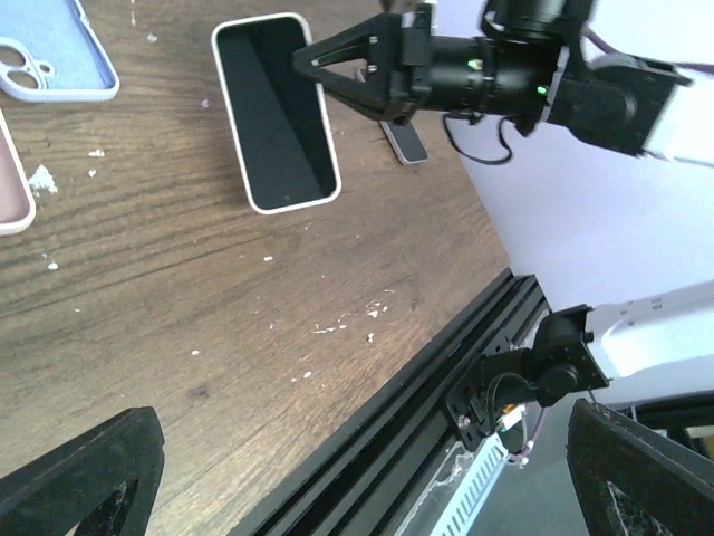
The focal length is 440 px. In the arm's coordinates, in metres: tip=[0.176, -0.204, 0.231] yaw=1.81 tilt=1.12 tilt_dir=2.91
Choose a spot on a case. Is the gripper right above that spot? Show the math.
Case: at (50, 45)
Spot straight below the gripper: (86, 479)
Error right in the image ≈ -0.099 m
Error up in the image ≈ 0.271 m
Image right, in the arm's axes = (cos(yaw), sin(yaw)) = (cos(1.81), sin(1.81)) = (-0.237, 0.972)
Image up, in the arm's axes = (-sin(yaw), cos(yaw)) = (-0.972, -0.237)
Move = error right · image right + error up · image up = -0.099 · (-0.237, 0.972) + 0.271 · (-0.972, -0.237) = (-0.240, -0.160) m
Goal = tip + move = (0.176, -0.204) + (-0.240, -0.160) = (-0.064, -0.364) m
Length of the move = √((-0.240)² + (-0.160)²) = 0.288 m
Lined up (within 0.02 m)? 0.288 ≥ 0.02, so no
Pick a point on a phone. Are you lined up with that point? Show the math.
Phone: at (279, 120)
Spot straight below the gripper: (86, 479)
Error right in the image ≈ 0.055 m
Error up in the image ≈ 0.263 m
Image right, in the arm's axes = (cos(yaw), sin(yaw)) = (cos(1.81), sin(1.81)) = (-0.237, 0.972)
Image up, in the arm's axes = (-sin(yaw), cos(yaw)) = (-0.972, -0.237)
Move = error right · image right + error up · image up = 0.055 · (-0.237, 0.972) + 0.263 · (-0.972, -0.237) = (-0.269, -0.009) m
Goal = tip + move = (0.176, -0.204) + (-0.269, -0.009) = (-0.093, -0.213) m
Length of the move = √((-0.269)² + (-0.009)²) = 0.269 m
Lined up (within 0.02 m)? 0.269 ≥ 0.02, so no
